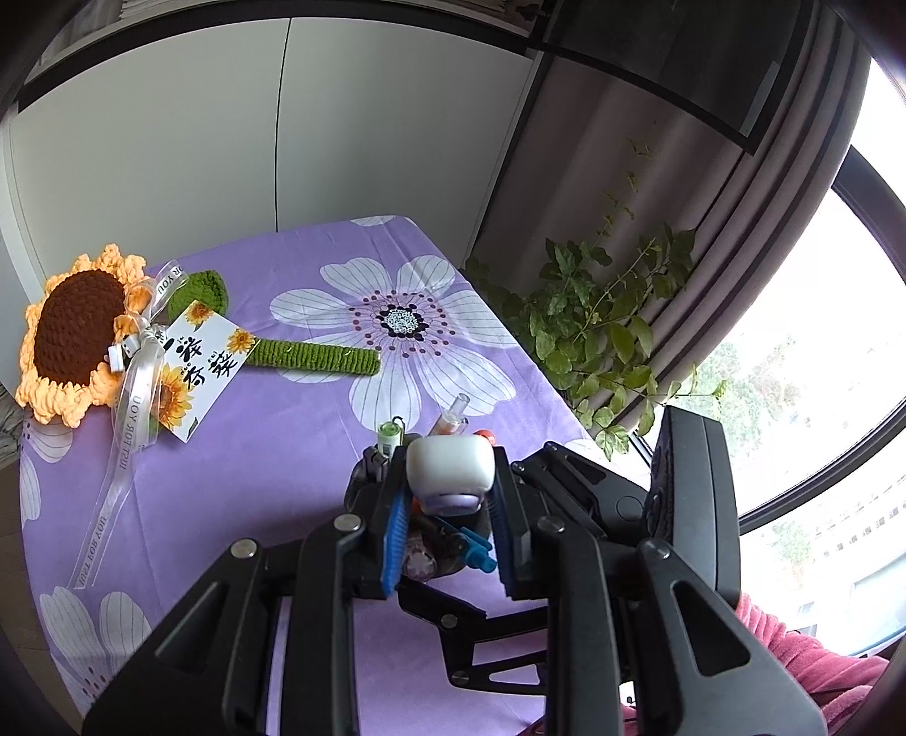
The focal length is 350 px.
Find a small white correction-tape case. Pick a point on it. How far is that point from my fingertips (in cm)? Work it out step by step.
Where the fingertips would meet: at (454, 460), depth ≈ 13.1 cm
Small white correction-tape case: at (448, 469), depth ≈ 9.4 cm
Ahead = object depth - fingertip depth = 9.4 - 13.1 = -3.7 cm
Right of the fingertips ≈ -0.2 cm
Down from the fingertips ≈ -0.7 cm
Straight-line distance = sqrt(ahead^2 + right^2 + down^2) = sqrt((-3.7)^2 + (-0.2)^2 + (-0.7)^2) = 3.8 cm
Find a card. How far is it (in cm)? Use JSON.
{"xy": [205, 349], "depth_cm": 23.6}
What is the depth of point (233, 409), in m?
0.245
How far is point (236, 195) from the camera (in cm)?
47.0
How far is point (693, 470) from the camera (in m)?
0.091
